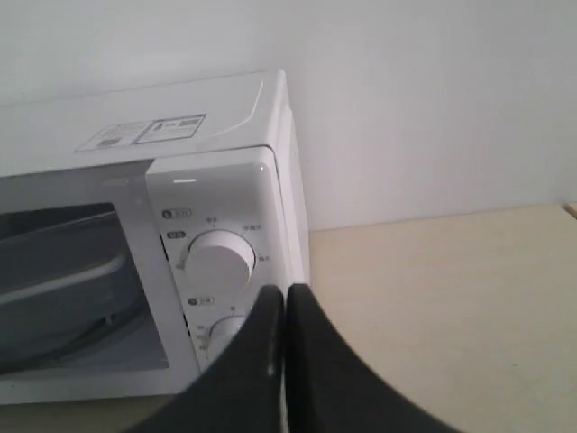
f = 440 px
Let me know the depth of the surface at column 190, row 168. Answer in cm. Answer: 27.6 cm
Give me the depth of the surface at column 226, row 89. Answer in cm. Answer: 46.6 cm
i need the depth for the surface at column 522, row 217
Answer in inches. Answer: 24.8 in
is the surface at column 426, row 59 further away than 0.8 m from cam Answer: No
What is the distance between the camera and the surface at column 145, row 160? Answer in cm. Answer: 29.7 cm
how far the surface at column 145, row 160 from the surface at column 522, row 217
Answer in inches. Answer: 21.3 in
